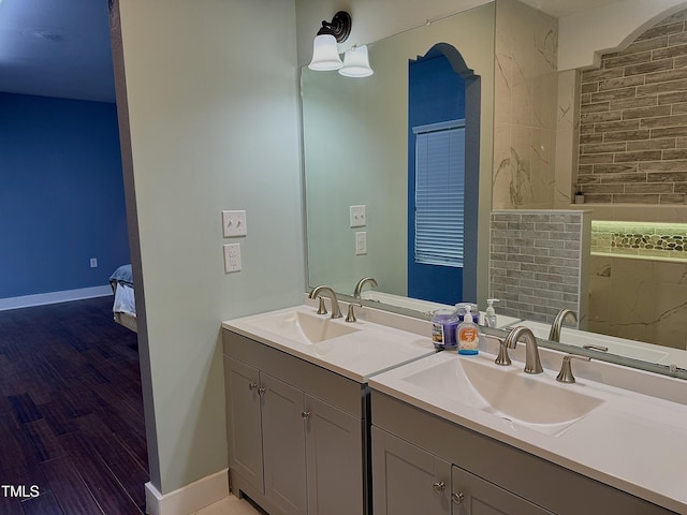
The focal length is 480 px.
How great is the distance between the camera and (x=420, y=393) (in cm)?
133

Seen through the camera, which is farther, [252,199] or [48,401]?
[48,401]

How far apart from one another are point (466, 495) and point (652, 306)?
2.41ft

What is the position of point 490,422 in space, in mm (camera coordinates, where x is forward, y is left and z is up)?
(1153, -352, -396)

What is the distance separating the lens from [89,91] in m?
5.89

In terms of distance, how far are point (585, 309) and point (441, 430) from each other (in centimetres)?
63

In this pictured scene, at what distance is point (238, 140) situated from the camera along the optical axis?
2135mm

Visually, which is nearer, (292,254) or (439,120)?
(439,120)

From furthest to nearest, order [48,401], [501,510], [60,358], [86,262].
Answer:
[86,262] → [60,358] → [48,401] → [501,510]

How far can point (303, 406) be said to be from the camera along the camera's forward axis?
173 centimetres

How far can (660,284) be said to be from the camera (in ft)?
4.32

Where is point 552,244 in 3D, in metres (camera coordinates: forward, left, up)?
(1.59, -0.69, 0.04)

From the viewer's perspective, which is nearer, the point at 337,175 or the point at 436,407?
the point at 436,407

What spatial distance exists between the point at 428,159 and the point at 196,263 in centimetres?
108

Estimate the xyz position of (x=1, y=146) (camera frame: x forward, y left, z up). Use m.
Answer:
(5.73, 4.09, 1.33)

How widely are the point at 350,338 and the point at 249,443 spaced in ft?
2.20

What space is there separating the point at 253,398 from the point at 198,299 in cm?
48

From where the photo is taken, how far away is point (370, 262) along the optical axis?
230cm

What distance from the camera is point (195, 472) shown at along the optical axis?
2.13 m

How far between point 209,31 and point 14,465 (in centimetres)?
239

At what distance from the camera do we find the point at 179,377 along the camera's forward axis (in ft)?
6.75

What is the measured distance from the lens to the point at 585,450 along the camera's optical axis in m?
1.03

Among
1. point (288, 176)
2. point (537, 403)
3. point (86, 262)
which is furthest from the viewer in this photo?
point (86, 262)
